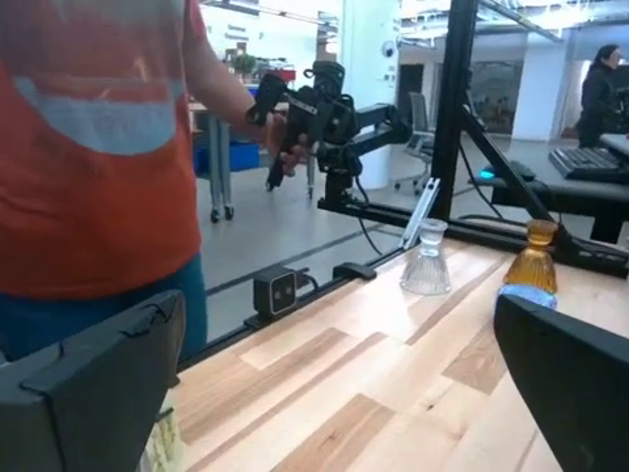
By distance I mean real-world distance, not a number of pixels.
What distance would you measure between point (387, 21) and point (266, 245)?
5.314 feet

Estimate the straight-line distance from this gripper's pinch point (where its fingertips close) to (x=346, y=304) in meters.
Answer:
0.419

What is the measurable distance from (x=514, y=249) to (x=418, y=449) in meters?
0.504

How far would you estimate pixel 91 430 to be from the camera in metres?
0.067

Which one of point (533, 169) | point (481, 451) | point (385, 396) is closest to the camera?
point (481, 451)

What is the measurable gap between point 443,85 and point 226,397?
0.581 metres

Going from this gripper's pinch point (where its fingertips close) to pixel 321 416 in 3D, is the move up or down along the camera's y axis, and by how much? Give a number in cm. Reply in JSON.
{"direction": "down", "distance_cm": 12.5}

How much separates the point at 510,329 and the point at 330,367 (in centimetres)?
31.5

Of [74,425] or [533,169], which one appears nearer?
[74,425]

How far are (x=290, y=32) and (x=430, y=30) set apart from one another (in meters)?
1.415

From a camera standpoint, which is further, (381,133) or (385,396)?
(381,133)

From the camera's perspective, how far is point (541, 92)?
11.852 ft

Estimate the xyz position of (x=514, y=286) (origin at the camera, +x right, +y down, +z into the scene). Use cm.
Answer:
(23.1, 5.9, 49.4)

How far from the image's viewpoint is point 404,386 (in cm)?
37.6

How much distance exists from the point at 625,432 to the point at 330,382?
1.063 ft

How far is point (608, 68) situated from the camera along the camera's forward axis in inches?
125.29

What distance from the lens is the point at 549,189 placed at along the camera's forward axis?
897 mm

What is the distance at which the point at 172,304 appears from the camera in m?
0.097

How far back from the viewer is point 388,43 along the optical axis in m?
2.746

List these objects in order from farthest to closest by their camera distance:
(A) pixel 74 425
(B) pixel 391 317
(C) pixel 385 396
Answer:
(B) pixel 391 317 > (C) pixel 385 396 > (A) pixel 74 425

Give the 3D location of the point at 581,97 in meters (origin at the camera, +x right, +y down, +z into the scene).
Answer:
(2.119, -1.099, 3.397)

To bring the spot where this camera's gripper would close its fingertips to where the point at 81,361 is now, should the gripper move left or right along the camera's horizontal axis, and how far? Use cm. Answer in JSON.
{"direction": "left", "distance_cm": 4.5}

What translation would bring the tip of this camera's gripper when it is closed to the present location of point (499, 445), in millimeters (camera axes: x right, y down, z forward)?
(130, 137, 206)

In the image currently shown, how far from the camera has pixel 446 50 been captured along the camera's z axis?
0.668m

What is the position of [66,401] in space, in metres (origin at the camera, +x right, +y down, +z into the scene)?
(-0.037, 0.024, 0.060)

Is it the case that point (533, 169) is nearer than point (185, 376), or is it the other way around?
point (185, 376)

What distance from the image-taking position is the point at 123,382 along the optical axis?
0.249ft
